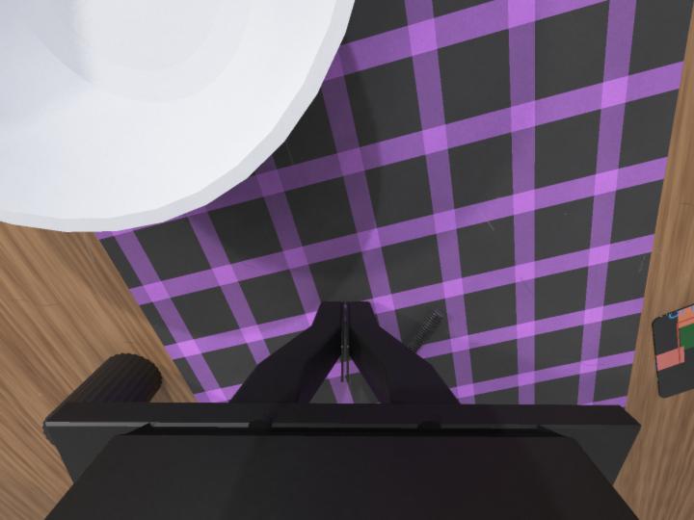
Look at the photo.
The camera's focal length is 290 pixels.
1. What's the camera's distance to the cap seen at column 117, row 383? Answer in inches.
about 4.6 inches
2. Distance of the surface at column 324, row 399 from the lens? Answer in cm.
about 14.2 centimeters
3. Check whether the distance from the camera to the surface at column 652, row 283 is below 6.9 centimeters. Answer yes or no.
no
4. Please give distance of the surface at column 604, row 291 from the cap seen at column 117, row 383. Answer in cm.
about 20.3 centimeters
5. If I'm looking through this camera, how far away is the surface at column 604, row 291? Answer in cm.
about 12.2 centimeters
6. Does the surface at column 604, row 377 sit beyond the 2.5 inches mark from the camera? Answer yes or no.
yes
